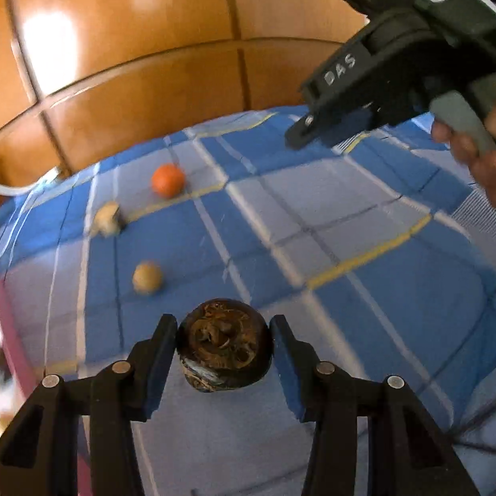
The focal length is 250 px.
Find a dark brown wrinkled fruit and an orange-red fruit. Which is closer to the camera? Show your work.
Dark brown wrinkled fruit: pixel (225, 345), depth ≈ 10.2 cm
Orange-red fruit: pixel (167, 180), depth ≈ 24.8 cm
Compare the depths: 10.2 < 24.8
Closer: dark brown wrinkled fruit
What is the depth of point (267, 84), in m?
0.417
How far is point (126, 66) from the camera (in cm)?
30.7
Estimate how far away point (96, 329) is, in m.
0.167
